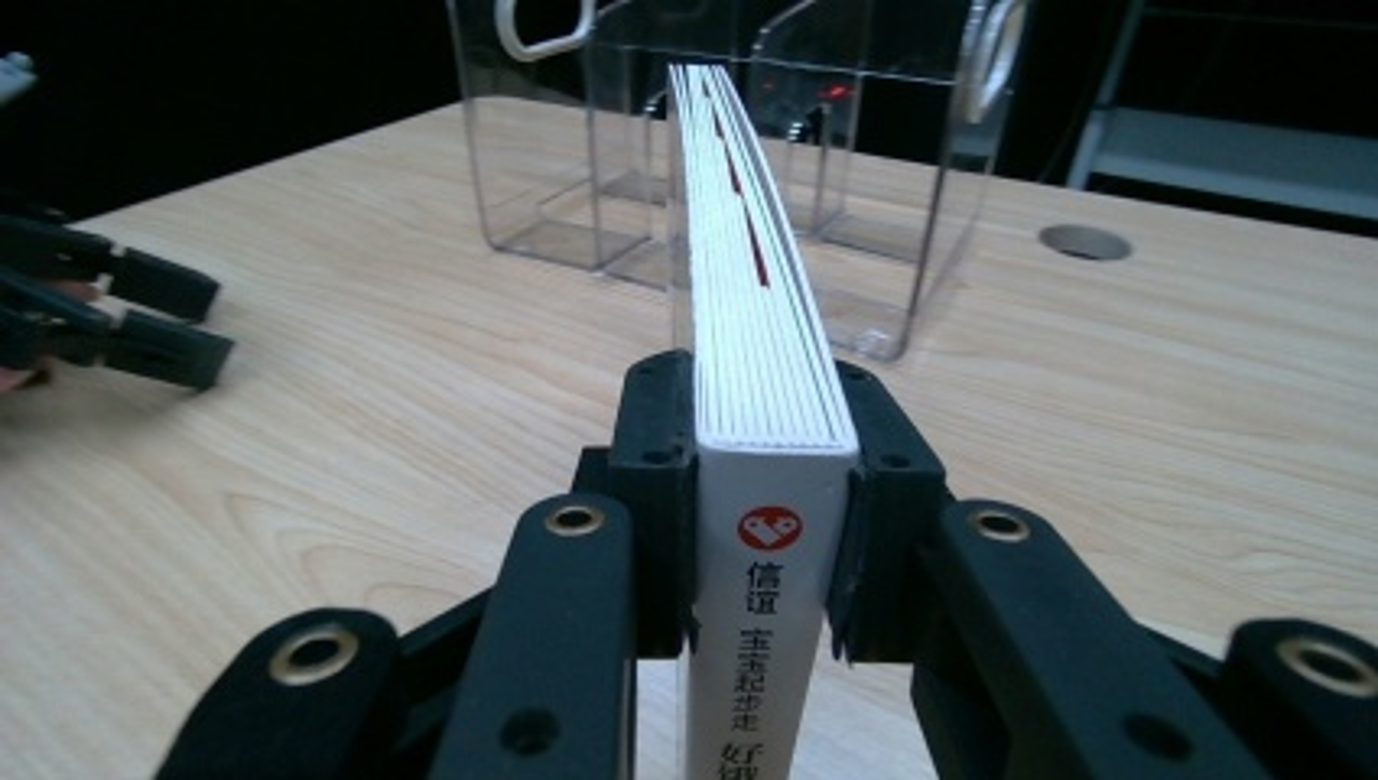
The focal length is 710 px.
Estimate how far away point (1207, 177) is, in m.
1.49
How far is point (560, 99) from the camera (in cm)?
40.2
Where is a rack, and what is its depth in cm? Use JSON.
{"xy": [859, 219], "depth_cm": 42.9}
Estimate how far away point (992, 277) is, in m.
0.37
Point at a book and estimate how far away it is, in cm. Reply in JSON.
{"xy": [749, 307], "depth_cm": 9.8}
